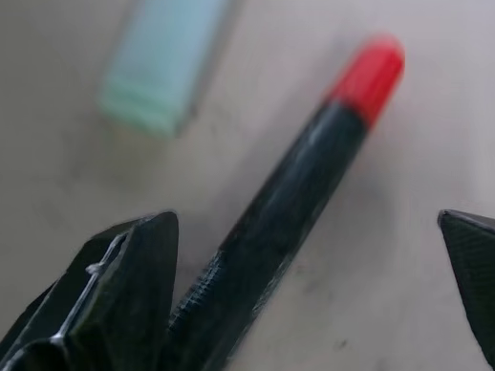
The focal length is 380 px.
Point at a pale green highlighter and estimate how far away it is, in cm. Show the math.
Location: (151, 78)
Opposite edges: (133, 17), (211, 49)
Size in pixels = √((211 - 133)² + (49 - 17)²) = 84 px
True size ≈ 2.5 cm
Distance from the camera = focal length × true size / size in pixels = 380 × 2.5 / 84 = 11.3 cm
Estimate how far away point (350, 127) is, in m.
0.11
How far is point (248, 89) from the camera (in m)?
0.12
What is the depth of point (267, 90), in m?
0.12
